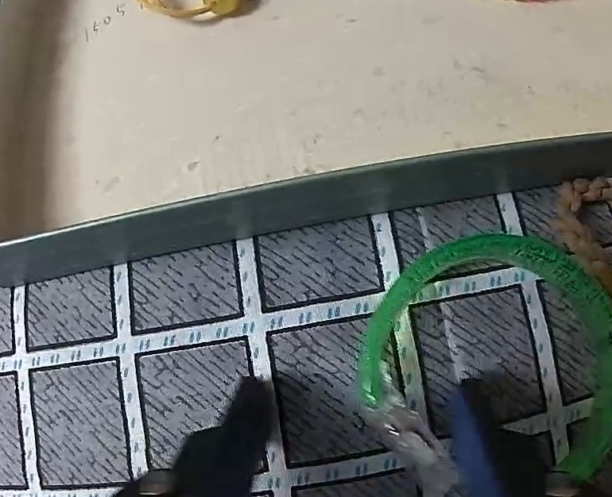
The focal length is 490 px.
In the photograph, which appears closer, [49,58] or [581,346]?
[581,346]

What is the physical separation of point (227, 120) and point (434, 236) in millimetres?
73

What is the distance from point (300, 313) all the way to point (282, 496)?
0.166 feet

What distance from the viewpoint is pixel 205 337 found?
0.437 feet

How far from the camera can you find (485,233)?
0.136 meters

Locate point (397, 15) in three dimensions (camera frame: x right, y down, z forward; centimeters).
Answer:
(3.0, -8.3, 15.8)

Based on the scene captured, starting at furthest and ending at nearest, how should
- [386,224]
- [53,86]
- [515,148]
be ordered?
[53,86] → [386,224] → [515,148]

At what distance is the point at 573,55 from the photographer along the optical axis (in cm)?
15.1

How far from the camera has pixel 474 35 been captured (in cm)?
15.4

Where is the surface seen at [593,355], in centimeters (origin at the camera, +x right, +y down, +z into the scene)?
(8.3, 3.1, 12.3)

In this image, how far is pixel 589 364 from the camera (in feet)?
0.400

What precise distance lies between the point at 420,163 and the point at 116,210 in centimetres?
9.3

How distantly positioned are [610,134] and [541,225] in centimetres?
3.8

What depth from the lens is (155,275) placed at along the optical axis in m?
0.140

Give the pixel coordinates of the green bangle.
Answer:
(594, 302)

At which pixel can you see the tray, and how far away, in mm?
(164, 231), 123 mm

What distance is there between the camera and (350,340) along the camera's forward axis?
13.0 cm

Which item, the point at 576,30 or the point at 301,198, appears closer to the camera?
the point at 301,198

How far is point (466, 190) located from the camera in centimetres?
13.1
